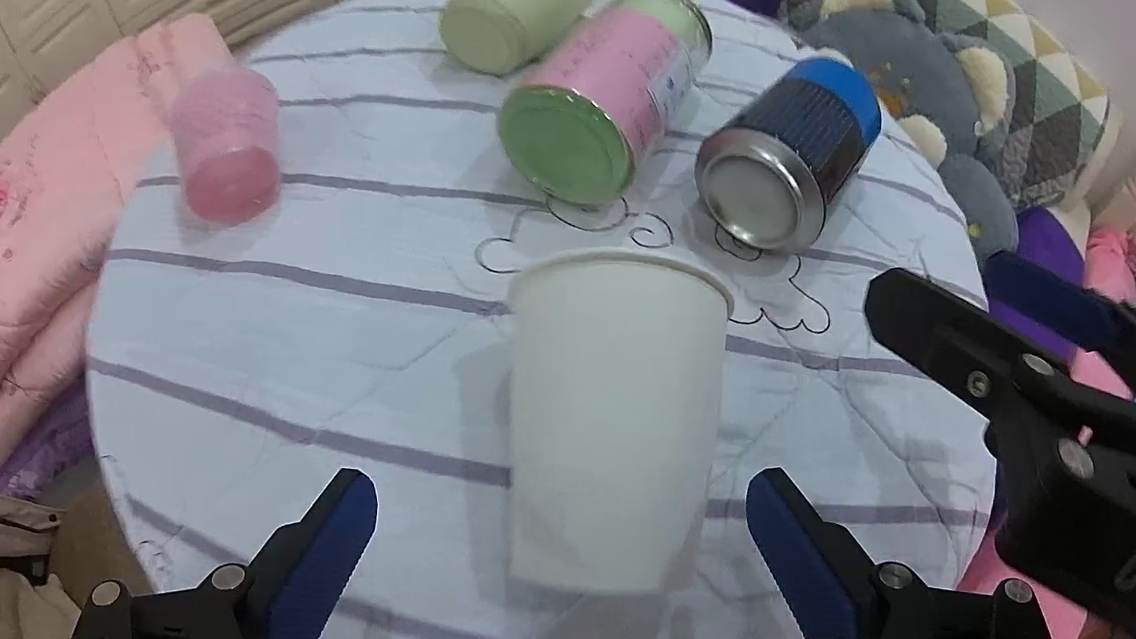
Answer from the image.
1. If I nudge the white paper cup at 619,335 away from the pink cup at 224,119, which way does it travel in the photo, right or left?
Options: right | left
right
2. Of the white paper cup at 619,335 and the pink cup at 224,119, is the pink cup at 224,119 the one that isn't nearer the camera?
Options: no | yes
yes
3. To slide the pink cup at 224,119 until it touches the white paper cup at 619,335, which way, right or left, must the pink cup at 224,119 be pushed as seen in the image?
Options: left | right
right
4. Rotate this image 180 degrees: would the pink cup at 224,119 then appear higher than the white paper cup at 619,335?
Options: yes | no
no
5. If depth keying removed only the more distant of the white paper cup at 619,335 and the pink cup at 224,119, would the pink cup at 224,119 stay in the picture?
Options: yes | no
no
